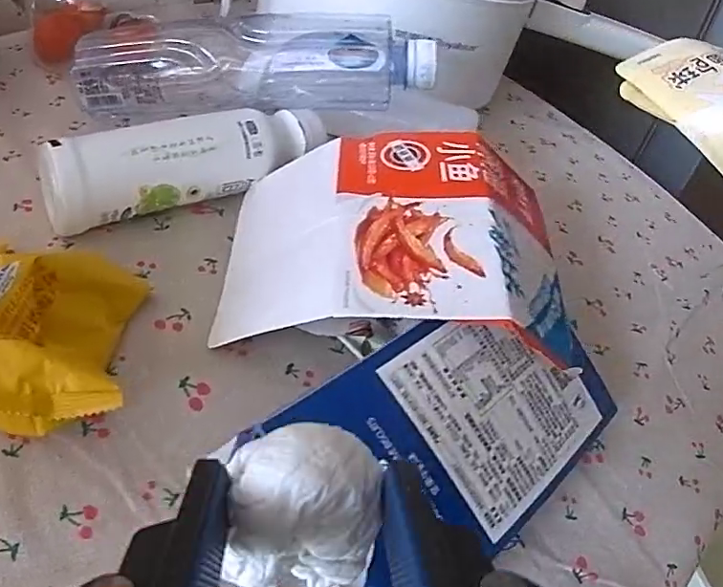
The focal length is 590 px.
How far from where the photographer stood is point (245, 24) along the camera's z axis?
31.6 cm

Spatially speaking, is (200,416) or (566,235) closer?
(200,416)

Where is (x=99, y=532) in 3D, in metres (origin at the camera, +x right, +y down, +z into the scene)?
(-0.092, 0.084, 0.181)

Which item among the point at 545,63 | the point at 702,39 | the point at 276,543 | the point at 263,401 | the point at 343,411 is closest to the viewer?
the point at 276,543

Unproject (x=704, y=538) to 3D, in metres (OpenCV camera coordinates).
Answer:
(0.178, 0.119, 0.243)

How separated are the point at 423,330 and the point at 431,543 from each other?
0.462 feet

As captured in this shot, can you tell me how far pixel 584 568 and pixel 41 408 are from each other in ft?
0.74

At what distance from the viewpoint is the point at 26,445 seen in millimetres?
195

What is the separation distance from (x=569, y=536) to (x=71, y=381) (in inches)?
8.37

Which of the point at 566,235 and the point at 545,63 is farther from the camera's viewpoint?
the point at 545,63

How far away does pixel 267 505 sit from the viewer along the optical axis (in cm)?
11.0

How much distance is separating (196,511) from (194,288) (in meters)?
0.19

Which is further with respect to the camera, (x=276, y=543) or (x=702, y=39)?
(x=702, y=39)

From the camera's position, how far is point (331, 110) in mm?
340

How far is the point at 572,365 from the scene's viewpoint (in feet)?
0.80

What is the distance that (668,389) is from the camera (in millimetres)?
310

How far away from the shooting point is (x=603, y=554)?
227mm

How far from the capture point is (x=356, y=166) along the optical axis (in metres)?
0.28

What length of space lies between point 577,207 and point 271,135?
0.775 feet

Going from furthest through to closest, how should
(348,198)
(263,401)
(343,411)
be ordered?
(348,198), (263,401), (343,411)

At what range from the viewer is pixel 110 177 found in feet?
0.85

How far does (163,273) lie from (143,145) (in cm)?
6.5

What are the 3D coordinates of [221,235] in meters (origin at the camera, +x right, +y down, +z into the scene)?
(-0.074, -0.031, 0.305)
